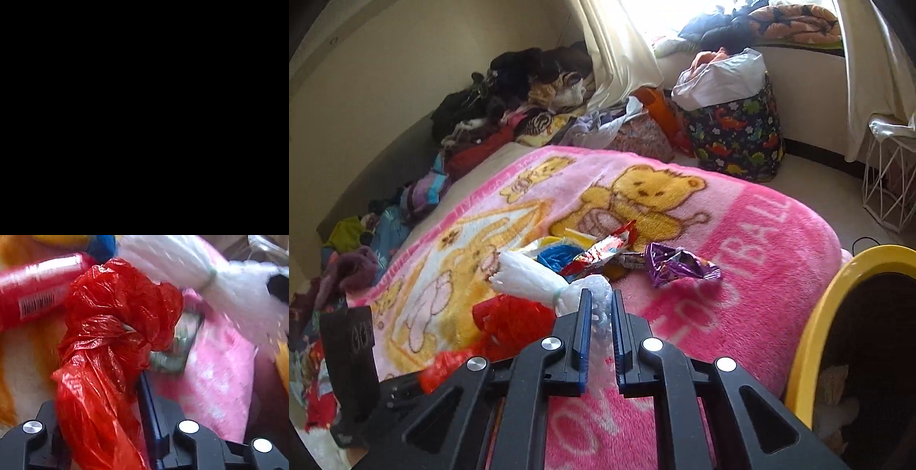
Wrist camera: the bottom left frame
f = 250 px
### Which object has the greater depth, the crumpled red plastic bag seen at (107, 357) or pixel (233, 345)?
pixel (233, 345)

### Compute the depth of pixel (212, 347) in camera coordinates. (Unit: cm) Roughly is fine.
25

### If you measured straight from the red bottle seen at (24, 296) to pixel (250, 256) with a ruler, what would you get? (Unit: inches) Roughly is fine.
52

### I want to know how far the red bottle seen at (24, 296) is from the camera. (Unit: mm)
121

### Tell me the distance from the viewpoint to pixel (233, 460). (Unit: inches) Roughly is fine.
3

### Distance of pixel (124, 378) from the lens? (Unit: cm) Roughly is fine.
11

